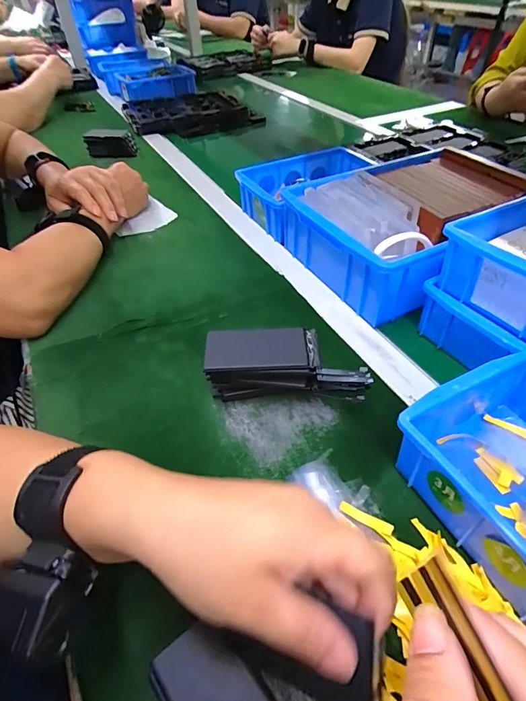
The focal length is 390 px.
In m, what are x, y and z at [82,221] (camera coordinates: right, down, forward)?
(-0.228, -0.163, 0.492)

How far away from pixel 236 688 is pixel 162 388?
8.97 inches

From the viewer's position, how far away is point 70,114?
1088mm

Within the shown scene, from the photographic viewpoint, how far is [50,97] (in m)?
1.03

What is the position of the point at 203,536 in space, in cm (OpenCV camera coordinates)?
(-2.5, 7.8, 16.4)

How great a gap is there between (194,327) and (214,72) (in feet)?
4.41

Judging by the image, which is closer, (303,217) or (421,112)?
(303,217)

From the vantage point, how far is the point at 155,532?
0.17 m

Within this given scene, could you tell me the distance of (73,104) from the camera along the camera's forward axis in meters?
1.10

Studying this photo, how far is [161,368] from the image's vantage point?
1.253ft

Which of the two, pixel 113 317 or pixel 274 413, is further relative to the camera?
pixel 113 317

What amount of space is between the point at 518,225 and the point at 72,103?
1.21 metres

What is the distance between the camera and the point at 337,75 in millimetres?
1315

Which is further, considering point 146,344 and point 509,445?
point 146,344

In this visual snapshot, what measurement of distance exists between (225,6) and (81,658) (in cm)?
287.0

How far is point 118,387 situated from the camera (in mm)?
367

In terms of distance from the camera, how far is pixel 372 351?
39.3 centimetres

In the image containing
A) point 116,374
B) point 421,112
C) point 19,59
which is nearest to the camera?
point 116,374

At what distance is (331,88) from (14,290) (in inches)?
49.11

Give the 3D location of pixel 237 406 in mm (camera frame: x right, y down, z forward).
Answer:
(-23, 50, 350)

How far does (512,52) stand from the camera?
914 millimetres

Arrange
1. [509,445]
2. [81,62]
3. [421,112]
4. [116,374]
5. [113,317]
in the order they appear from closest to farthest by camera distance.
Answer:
1. [509,445]
2. [116,374]
3. [113,317]
4. [421,112]
5. [81,62]

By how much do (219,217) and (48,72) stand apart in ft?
2.70
